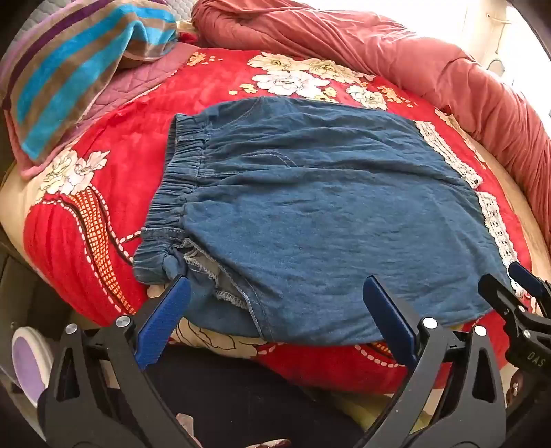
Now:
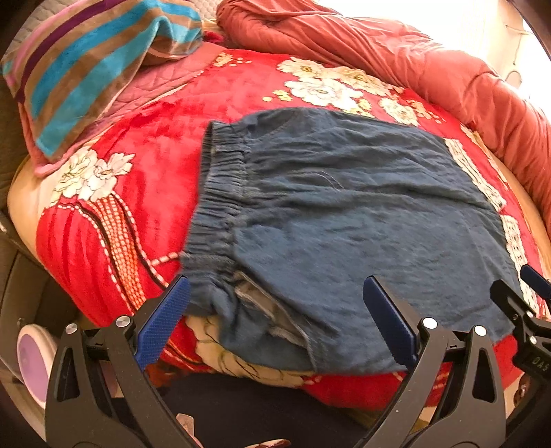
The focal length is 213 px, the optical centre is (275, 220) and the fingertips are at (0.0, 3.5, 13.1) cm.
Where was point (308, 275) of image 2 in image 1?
[251, 241]
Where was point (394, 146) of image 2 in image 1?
[356, 127]
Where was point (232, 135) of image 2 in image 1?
[194, 126]
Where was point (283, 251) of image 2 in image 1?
[229, 221]
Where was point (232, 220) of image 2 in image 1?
[186, 196]
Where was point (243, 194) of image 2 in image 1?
[199, 175]
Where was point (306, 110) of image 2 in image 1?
[266, 99]
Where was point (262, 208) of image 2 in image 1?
[215, 185]
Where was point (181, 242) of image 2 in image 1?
[144, 220]
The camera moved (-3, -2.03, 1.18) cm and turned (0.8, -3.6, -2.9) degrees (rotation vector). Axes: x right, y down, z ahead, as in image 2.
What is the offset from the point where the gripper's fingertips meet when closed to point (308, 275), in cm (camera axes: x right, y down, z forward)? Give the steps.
Same point in image 1: (251, 241)
Lens distortion: small
With the camera's turn undone = (251, 241) rotated by (-0.8, 3.6, 2.9) degrees = (263, 243)
Shift in x = 263 - 308 = -45 px
Pixels from centre = 263 - 275 = -12 px
Depth = (focal length * move right - pixels from centre * move ahead) / shift = (213 * (-3) - (-12) * 1.18) / (-45) = (-639 - (-14.16)) / (-45) = -624.84 / (-45) = 13.9 cm
Right of the camera = (x - centre x) * depth / focal length = (308 - 275) * 13.9 / 213 = 2.2 cm
Down from the camera = (y - centre y) * depth / focal length = (275 - 220) * 13.9 / 213 = 3.6 cm
Offset = (right, down, depth) - fingertips = (2.2, 3.6, 13.9) - (0.0, 3.5, 13.1) = (2.2, 0.1, 0.8) cm
Between the fingers? maybe
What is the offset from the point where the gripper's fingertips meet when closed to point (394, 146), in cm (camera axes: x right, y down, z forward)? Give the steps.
Same point in image 1: (356, 127)
Lens distortion: too large to triangulate
Estimated depth: about 26.6 cm
Right of the camera: about 17.7 cm
Down from the camera: about -11.0 cm
Offset = (right, down, depth) - fingertips = (17.7, -11.0, 26.6) - (0.0, 3.5, 13.1) = (17.7, -14.5, 13.5) cm
Between the fingers? no
